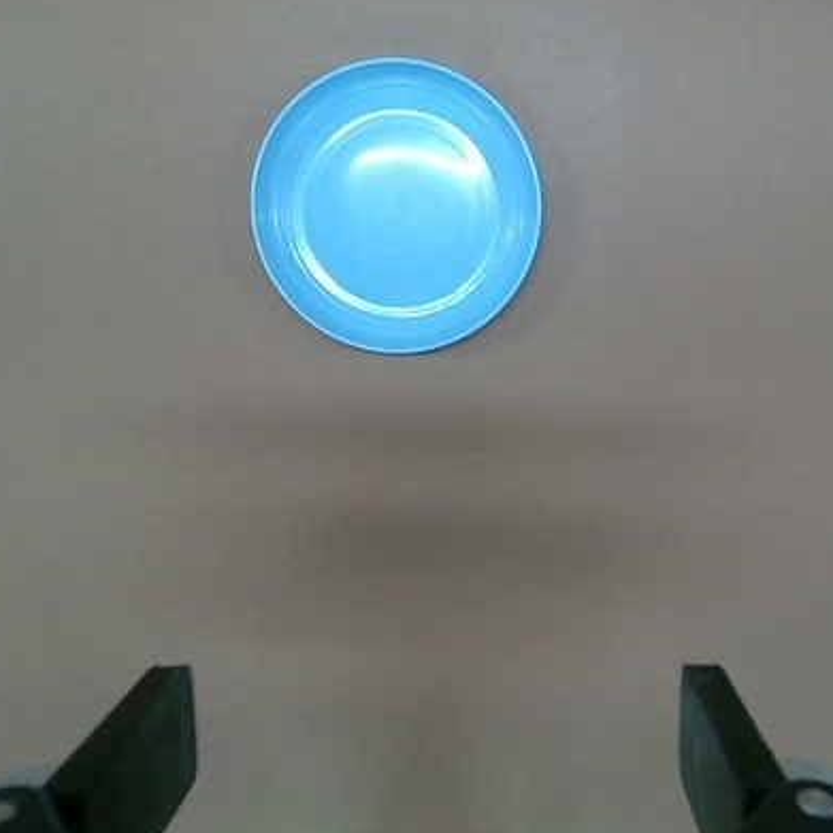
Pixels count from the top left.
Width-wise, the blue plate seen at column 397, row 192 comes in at 19.5 cm.
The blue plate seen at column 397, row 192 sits 57.4 cm from the camera.
